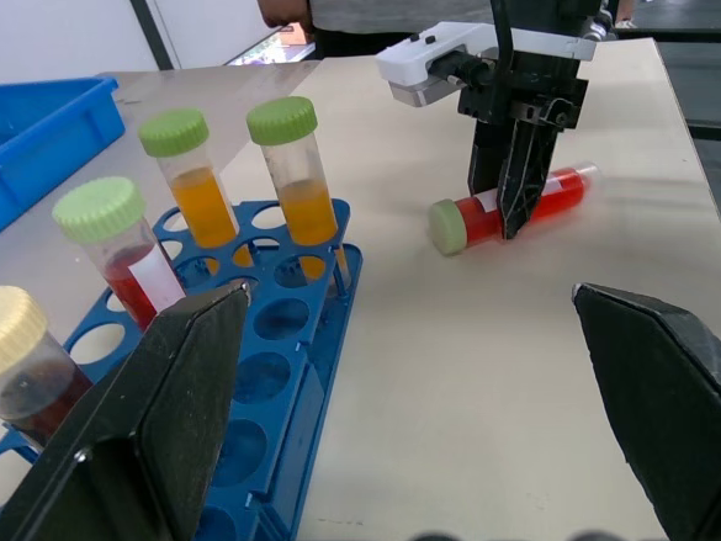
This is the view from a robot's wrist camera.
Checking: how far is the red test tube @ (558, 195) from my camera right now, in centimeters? 31.3 centimeters.
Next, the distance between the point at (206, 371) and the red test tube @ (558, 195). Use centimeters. 28.9 centimeters.
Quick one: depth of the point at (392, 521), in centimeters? 19.8 centimeters.
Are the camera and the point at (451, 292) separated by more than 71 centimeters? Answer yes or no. No.
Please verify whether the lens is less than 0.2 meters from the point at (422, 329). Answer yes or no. No.
